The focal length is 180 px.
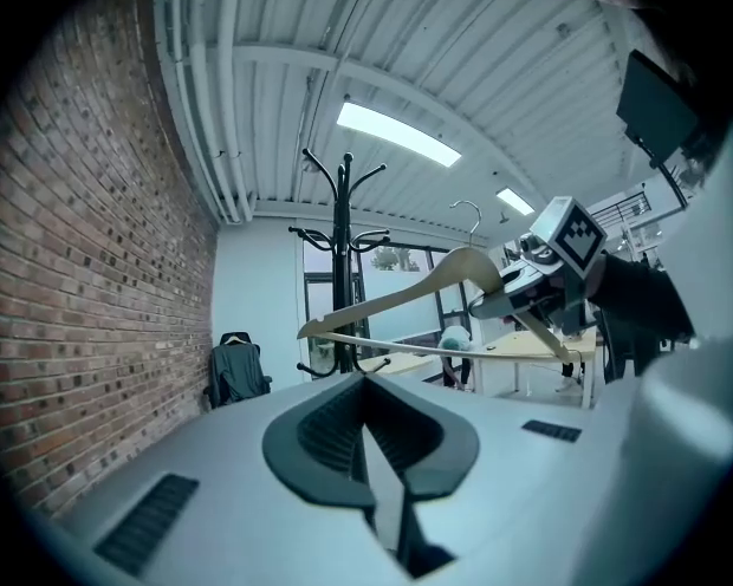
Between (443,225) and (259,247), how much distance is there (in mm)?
3487

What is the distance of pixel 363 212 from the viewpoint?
2.835 metres

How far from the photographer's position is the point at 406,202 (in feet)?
8.929

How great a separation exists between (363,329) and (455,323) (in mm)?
2246

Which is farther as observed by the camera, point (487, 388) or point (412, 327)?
point (412, 327)

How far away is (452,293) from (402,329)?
5.321 ft

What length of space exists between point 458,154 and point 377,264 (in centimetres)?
205.5

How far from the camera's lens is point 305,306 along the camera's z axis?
91.16 inches

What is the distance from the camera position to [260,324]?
194.2 cm

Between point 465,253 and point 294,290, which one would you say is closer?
point 465,253

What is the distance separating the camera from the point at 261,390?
162.6 cm

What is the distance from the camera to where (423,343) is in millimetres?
3191

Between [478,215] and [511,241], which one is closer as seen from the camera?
[478,215]

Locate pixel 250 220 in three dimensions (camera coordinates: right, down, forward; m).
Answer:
(-1.451, -0.907, 1.895)

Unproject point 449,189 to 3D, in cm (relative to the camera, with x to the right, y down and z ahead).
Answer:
(129.7, -160.2, 239.3)

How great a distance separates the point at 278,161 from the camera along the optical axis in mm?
1587

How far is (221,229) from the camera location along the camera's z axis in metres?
1.886
